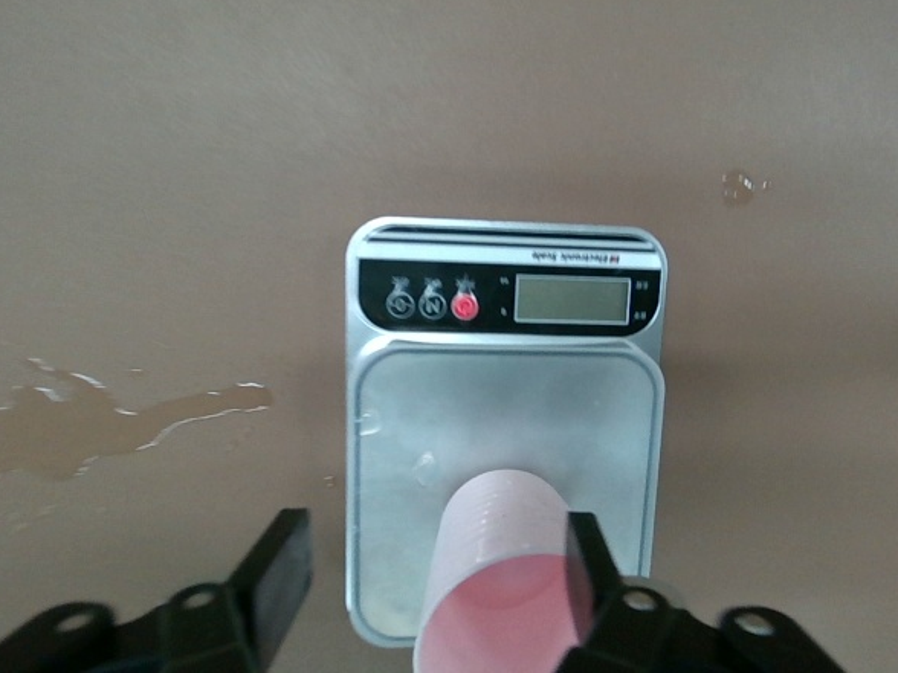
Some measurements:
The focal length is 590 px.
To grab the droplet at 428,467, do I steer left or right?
left
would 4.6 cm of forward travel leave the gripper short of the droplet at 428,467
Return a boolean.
True
